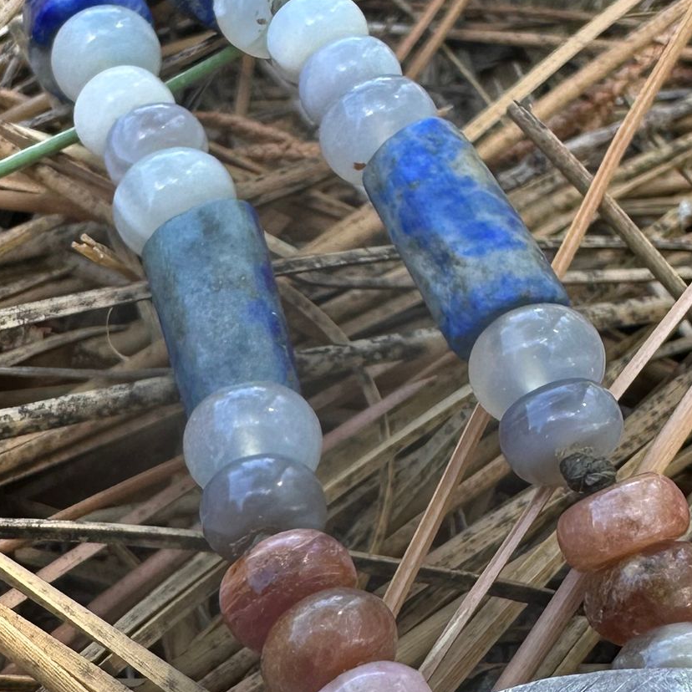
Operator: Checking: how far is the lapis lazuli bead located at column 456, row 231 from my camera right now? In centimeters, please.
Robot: 11.6 centimeters
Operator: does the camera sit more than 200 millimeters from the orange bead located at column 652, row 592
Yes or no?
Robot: no
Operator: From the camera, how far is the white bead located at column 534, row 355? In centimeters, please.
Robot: 11.1 centimeters
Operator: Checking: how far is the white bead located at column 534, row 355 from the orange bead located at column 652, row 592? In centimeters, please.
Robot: 1.6 centimeters
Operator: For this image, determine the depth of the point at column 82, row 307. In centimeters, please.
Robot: 12.4 centimeters
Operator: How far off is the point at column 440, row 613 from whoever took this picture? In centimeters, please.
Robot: 11.1 centimeters
